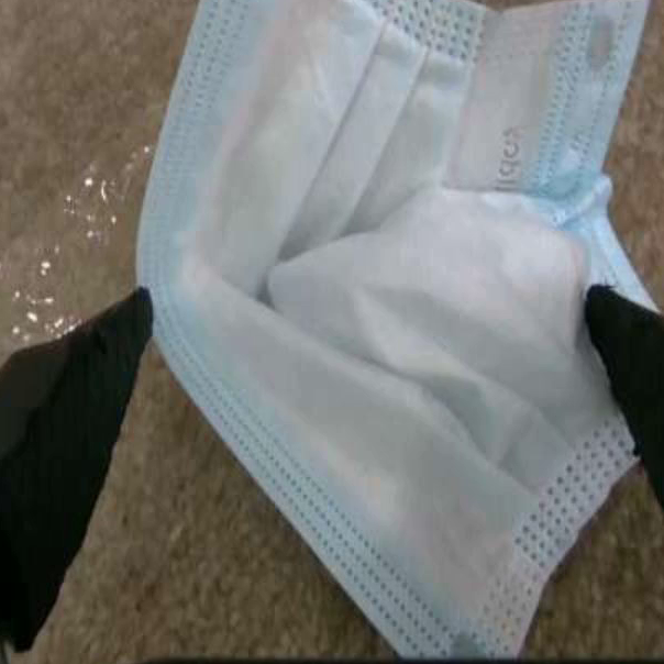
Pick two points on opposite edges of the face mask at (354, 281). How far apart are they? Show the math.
Physical size ~ 11.0 cm
Edges: (138, 258), (581, 307)
Size in pixels = sqrt((581 - 138)**2 + (307 - 258)**2) = 446 px
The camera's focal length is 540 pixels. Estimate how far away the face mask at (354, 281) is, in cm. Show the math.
Depth = focal length * physical size / size in pixels = 540 * 11.0 / 446 = 13.3 cm
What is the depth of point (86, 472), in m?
0.095
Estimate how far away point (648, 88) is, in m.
0.165
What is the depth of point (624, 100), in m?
0.163
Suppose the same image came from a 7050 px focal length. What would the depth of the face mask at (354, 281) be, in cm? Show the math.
Depth = focal length * physical size / size in pixels = 7050 * 11.0 / 446 = 173.9 cm
